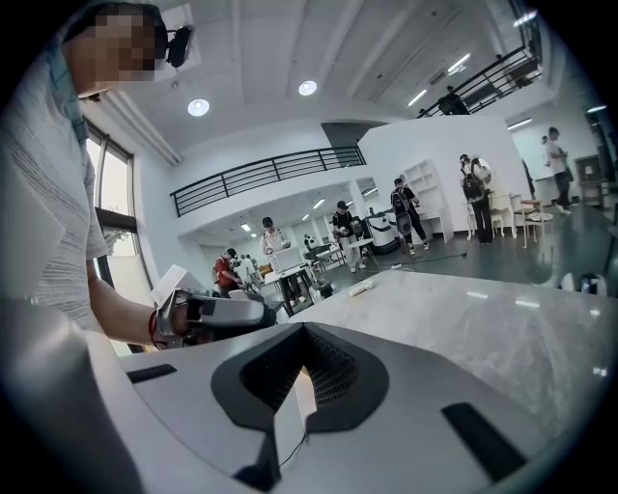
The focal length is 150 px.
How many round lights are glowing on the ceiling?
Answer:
There are two round lights glowing on the ceiling.
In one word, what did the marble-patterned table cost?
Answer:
Unknown
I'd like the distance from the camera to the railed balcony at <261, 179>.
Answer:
3.80 metres from the camera.
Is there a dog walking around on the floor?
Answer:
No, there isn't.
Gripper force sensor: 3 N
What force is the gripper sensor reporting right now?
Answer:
The gripper force sensor is reporting 3 N.
